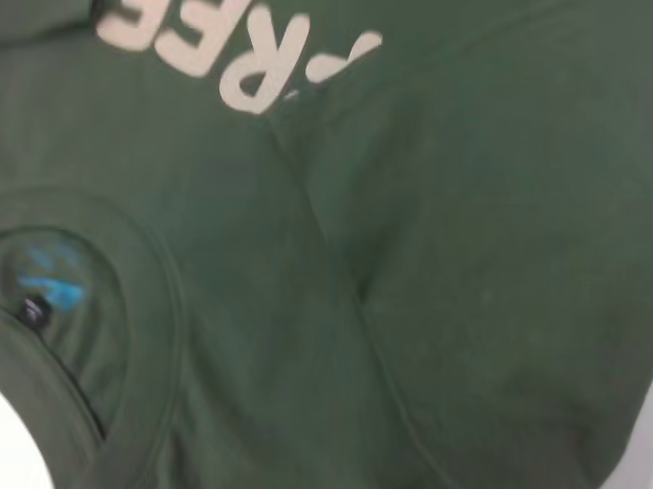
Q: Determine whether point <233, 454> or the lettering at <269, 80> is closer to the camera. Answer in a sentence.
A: Looking at point <233, 454> and the lettering at <269, 80>, what sits nearer the lens is point <233, 454>.
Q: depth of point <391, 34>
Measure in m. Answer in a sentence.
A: The distance between the lens and point <391, 34> is 0.290 metres.
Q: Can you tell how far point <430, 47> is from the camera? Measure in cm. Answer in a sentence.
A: Seen from the camera, point <430, 47> lies at a depth of 28.2 centimetres.
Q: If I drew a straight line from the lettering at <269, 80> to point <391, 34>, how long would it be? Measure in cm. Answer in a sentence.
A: The estimated distance from point <391, 34> to the lettering at <269, 80> is 6.0 centimetres.
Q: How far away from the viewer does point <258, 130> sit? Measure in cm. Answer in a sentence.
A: Looking through the camera, point <258, 130> is about 29.6 centimetres away.
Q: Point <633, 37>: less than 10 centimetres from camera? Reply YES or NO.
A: NO
